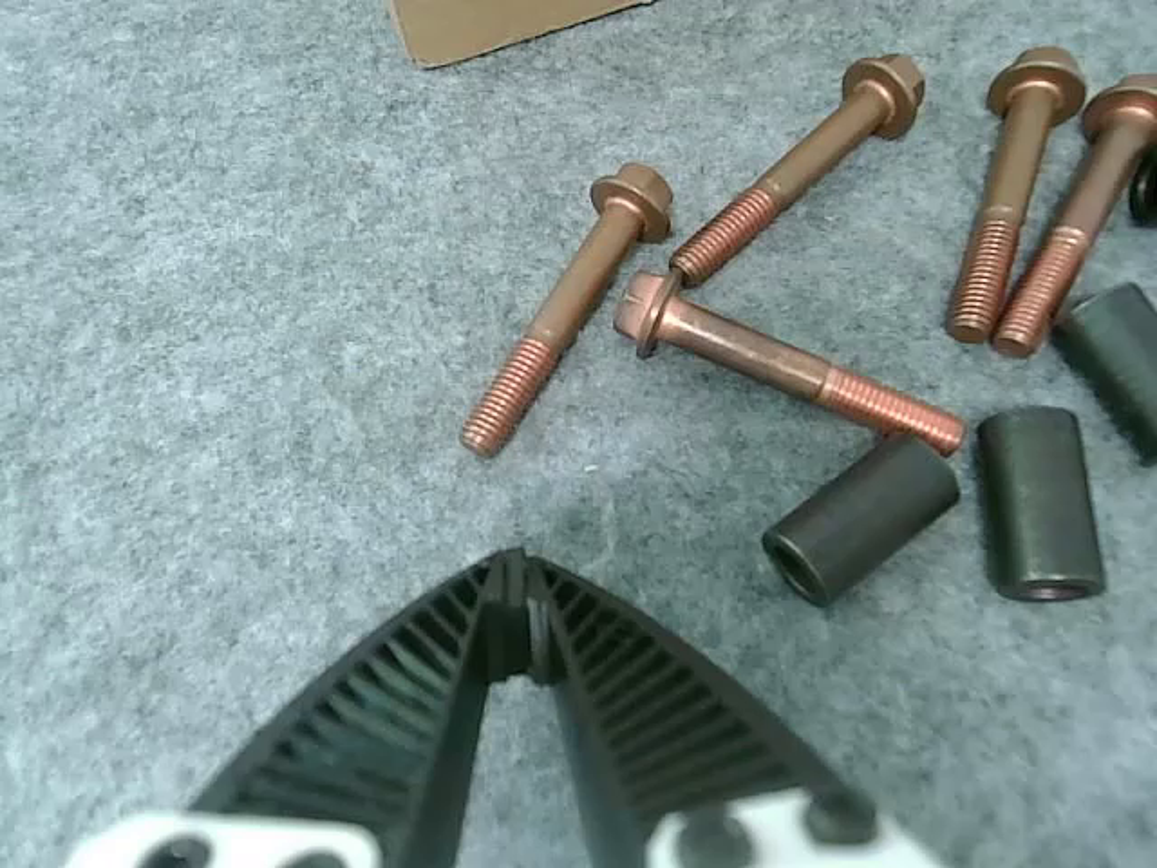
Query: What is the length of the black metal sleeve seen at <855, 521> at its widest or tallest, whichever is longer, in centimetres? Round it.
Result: Around 4 cm long.
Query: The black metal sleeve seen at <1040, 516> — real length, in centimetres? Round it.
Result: 4 cm end to end.
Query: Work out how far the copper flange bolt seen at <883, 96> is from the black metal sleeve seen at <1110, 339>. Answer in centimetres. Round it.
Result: 7 cm
